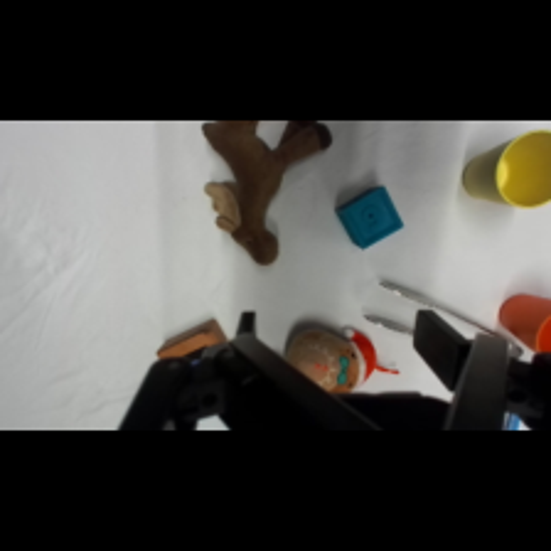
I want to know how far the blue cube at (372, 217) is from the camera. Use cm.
36.3 centimeters
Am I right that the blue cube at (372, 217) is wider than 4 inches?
No
